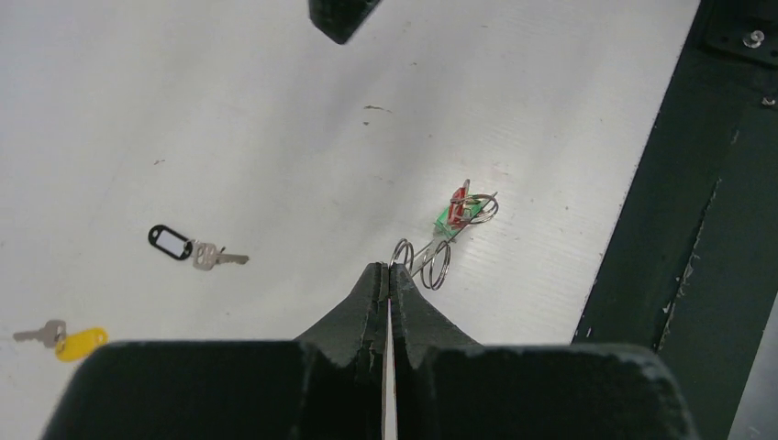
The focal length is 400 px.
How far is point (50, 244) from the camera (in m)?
0.388
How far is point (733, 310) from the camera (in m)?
0.309
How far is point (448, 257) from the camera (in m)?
0.340
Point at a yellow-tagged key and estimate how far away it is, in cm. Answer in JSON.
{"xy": [82, 343], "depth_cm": 36.5}
